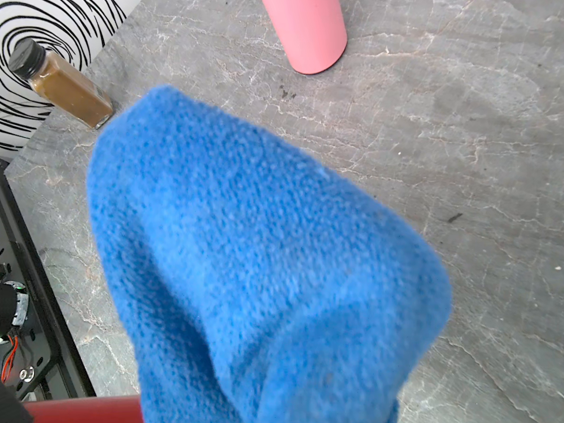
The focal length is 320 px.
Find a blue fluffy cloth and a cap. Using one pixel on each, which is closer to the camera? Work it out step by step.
Blue fluffy cloth: at (278, 287), depth ≈ 6.0 cm
Cap: at (27, 56), depth ≈ 35.4 cm
Compare the depths: 6.0 < 35.4
Answer: blue fluffy cloth
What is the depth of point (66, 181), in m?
0.443
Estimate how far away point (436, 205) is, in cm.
25.4
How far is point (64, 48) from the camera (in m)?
0.533
